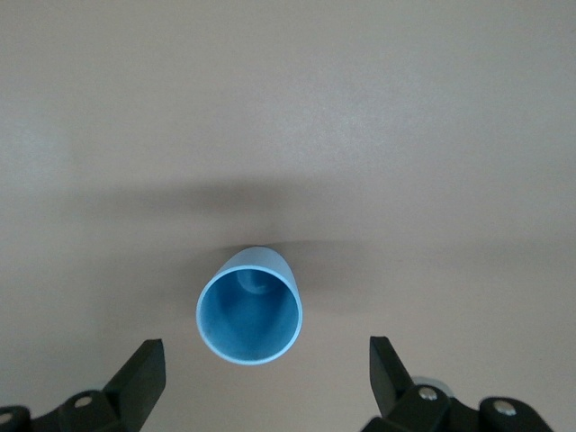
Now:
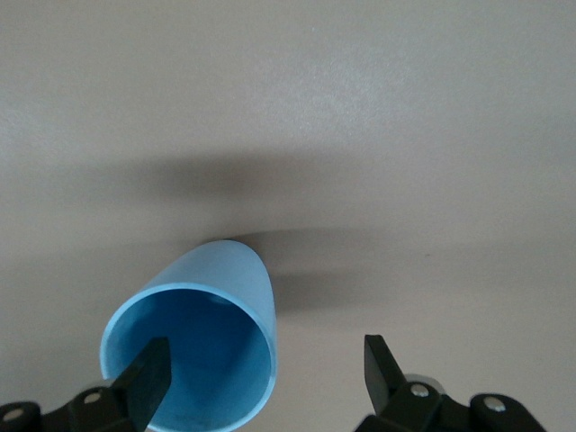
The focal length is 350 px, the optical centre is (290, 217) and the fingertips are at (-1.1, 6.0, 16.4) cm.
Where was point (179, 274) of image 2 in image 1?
[242, 262]
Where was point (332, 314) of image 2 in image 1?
[333, 304]
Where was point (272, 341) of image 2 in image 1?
[299, 305]
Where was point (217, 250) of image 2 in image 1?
[258, 252]
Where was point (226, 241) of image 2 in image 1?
[261, 247]
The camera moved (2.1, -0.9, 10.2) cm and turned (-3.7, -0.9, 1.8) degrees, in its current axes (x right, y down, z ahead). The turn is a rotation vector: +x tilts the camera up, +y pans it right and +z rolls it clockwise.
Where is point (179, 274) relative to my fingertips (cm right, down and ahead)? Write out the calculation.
In image 1: (242, 262)
Lens distortion: small
Without the rotation = (242, 262) rotated by (3.7, 0.9, -1.8) degrees = (249, 241)
Shift in x = 249 - 179 = 70 px
Pixels from centre = 249 - 290 = -41 px
Depth = (focal length · move right - pixels from centre · move ahead) / shift = (350 · 2.1 - (-41) · 10.2) / 70 = (735 - (-418.2)) / 70 = 1153.2 / 70 = 16.5 cm
Right of the camera = (x - centre x) · depth / focal length = (179 - 290) · 16.5 / 350 = -5.2 cm
Down from the camera = (y - centre y) · depth / focal length = (274 - 217) · 16.5 / 350 = 2.7 cm
From the fingertips = (right, down, depth) - fingertips = (-5.2, 2.7, 16.5) - (-1.1, 6.0, 16.4) = (-4.1, -3.3, 0.1) cm
If I closed now, would that point be between the fingertips? no
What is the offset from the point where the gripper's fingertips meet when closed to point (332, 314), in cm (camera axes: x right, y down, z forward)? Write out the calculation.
In image 1: (333, 304)
Lens distortion: small
Without the rotation = (333, 304) rotated by (3.7, 0.9, -1.8) degrees = (340, 279)
Shift in y = 279 - 314 = -35 px
Pixels from centre = 279 - 217 = 62 px
Depth = (focal length · move down - pixels from centre · move ahead) / shift = (350 · (-0.9) - 62 · 10.2) / (-35) = (-315 - 632.4) / (-35) = -947.4 / (-35) = 27.1 cm
Right of the camera = (x - centre x) · depth / focal length = (332 - 290) · 27.1 / 350 = 3.3 cm
Down from the camera = (y - centre y) · depth / focal length = (314 - 217) · 27.1 / 350 = 7.5 cm
From the fingertips = (right, down, depth) - fingertips = (3.3, 7.5, 27.1) - (-1.1, 6.0, 16.4) = (4.4, 1.5, 10.7) cm
If I closed now, would that point be between the fingertips? no
